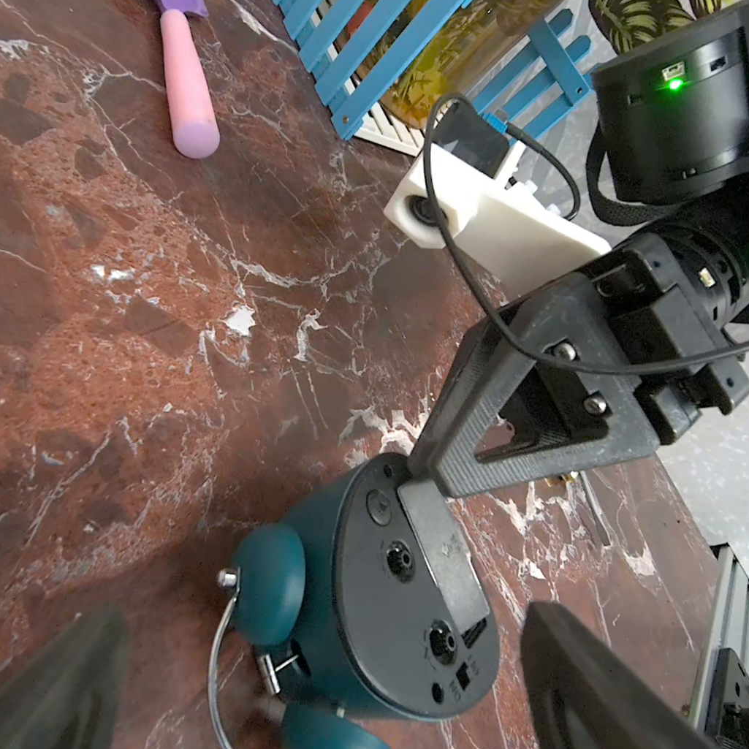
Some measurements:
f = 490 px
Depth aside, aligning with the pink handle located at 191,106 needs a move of 0.072 m left and 0.078 m up.
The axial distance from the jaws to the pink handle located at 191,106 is 0.238 m.
